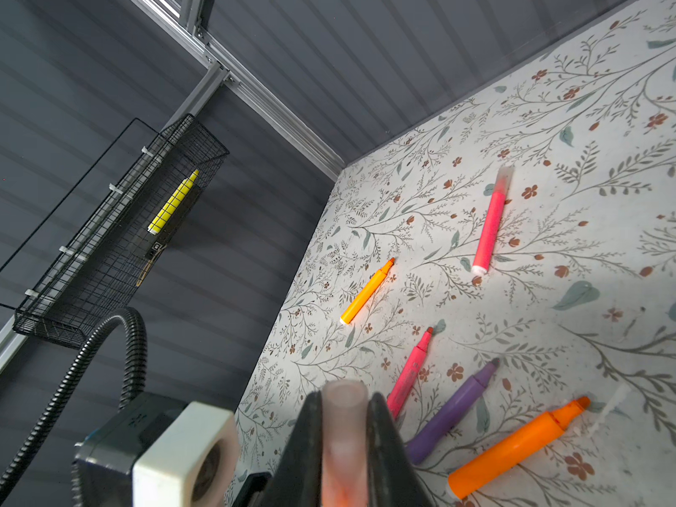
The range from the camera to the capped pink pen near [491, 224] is 12.2 in.
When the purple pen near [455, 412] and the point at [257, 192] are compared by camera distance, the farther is the point at [257, 192].
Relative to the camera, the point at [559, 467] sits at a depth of 7.5 in.
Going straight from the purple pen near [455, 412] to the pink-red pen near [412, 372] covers 2.3 in.
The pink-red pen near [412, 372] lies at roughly 11.9 in from the camera.
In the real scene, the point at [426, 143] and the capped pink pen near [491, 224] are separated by 10.4 in, point to point.
